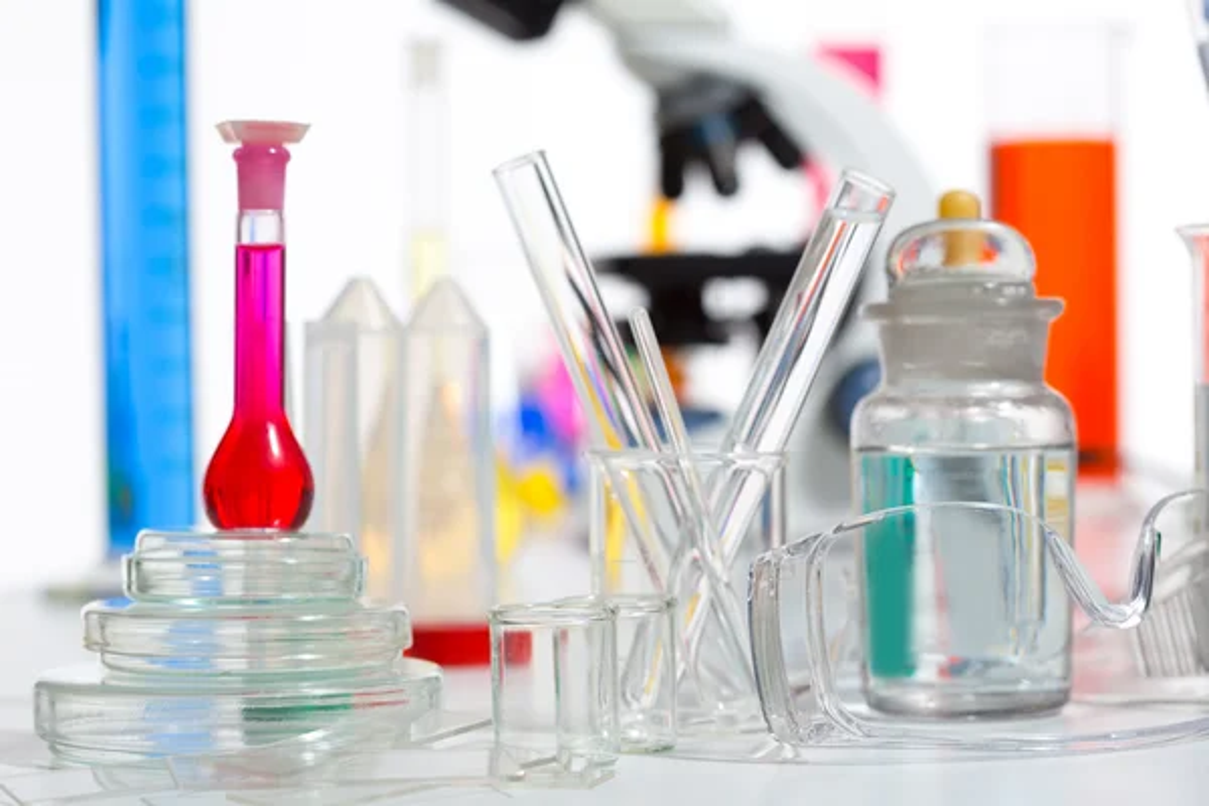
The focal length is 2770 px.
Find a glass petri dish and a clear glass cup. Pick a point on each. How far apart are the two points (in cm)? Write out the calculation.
Glass petri dish: pixel (216, 712), depth ≈ 65.0 cm
Clear glass cup: pixel (667, 563), depth ≈ 70.2 cm
Offset in the image plane ≈ 11.2 cm
Depth offset = 70.2 - 65.0 = 5.2 cm
Total distance = √(offset in the image plane² + depth offset²) = √(11.2² + 5.2²) = 12.3 cm
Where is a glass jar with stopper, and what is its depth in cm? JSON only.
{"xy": [962, 454], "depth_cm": 69.5}
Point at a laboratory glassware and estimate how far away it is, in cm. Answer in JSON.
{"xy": [607, 373], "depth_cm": 71.5}
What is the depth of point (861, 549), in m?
0.708
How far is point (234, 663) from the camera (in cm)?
65.8
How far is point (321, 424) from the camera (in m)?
0.819
